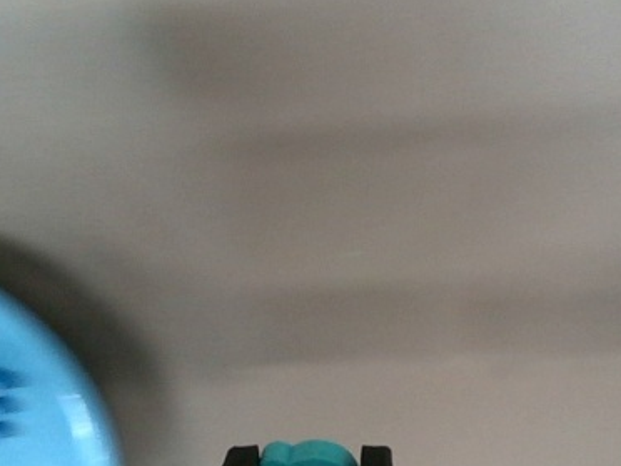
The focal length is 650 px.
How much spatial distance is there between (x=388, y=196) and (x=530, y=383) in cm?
9.2

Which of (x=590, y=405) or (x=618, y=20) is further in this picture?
(x=590, y=405)

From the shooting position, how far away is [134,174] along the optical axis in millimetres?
239

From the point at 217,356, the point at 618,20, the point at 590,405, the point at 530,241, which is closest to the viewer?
the point at 618,20

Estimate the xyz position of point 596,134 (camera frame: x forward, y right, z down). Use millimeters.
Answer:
(202, 92, -32)

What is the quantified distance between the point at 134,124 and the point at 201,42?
1.54 inches

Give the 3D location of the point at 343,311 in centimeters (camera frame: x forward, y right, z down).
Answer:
(24.4, 1.2, 3.0)

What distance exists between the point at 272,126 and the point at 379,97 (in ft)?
0.124

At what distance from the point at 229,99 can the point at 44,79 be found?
6.7cm

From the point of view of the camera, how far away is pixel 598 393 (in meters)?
0.237

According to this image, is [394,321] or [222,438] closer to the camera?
[394,321]

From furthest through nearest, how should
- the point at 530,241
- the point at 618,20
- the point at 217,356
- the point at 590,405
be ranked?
the point at 217,356, the point at 590,405, the point at 530,241, the point at 618,20

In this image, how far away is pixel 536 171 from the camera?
0.210m

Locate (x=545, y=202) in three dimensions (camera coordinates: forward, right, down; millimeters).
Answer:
(213, 79, -10)

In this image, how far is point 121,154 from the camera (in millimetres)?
237

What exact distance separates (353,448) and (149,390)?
0.089 m

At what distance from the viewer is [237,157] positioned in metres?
0.229

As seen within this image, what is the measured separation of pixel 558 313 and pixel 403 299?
5.6cm

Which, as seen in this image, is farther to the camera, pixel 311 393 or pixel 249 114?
pixel 311 393

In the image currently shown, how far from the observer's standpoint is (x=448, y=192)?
0.219 m

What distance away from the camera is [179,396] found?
27.5 cm

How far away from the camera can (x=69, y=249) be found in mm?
257

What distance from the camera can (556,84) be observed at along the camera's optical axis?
0.650ft
